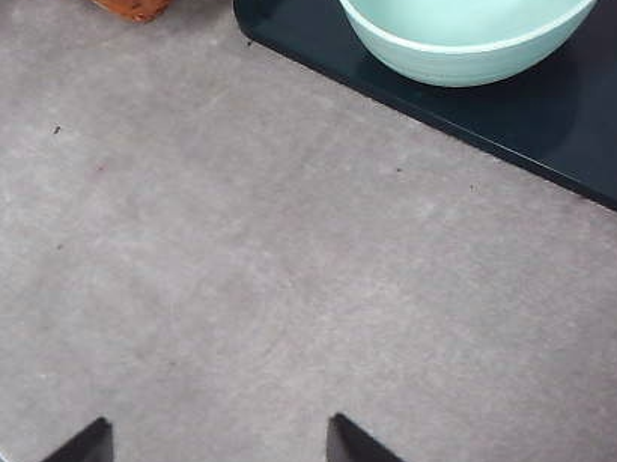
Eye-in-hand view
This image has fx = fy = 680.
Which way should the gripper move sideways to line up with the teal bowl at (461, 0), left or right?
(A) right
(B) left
A
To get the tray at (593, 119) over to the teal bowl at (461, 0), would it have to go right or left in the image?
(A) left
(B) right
A
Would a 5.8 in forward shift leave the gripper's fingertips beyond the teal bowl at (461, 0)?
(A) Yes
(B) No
B
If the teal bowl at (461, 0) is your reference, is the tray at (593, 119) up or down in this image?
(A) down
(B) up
A
